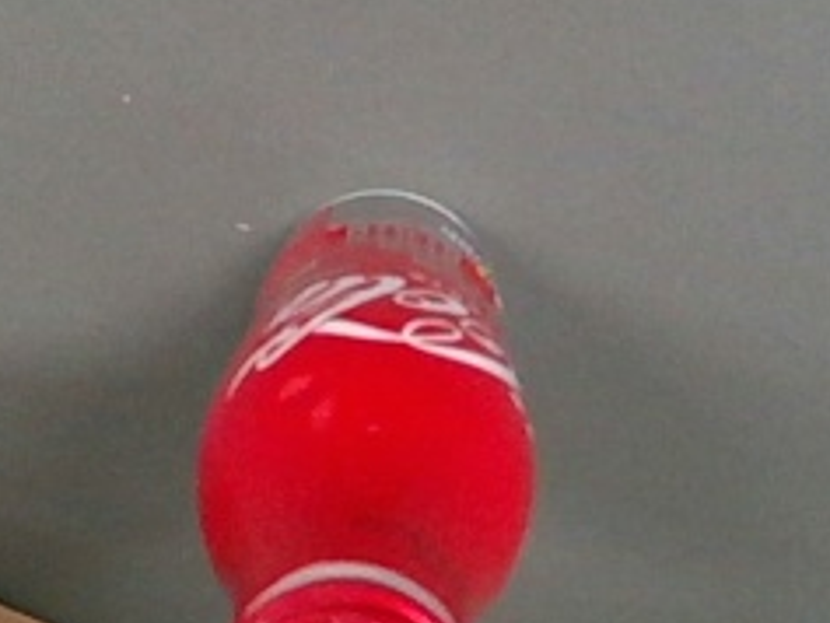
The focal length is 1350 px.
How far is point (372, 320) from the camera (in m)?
0.206
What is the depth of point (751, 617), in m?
0.334
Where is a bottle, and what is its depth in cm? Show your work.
Location: (358, 495)
Endpoints: (204, 544), (523, 544)
Span in pixels = 523 − 204 = 319 px
Real span ≈ 4.5 cm
Distance = focal length × real span ÷ span in pixels = 1350 × 4.5 ÷ 319 = 19.0 cm
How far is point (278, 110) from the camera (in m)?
0.305
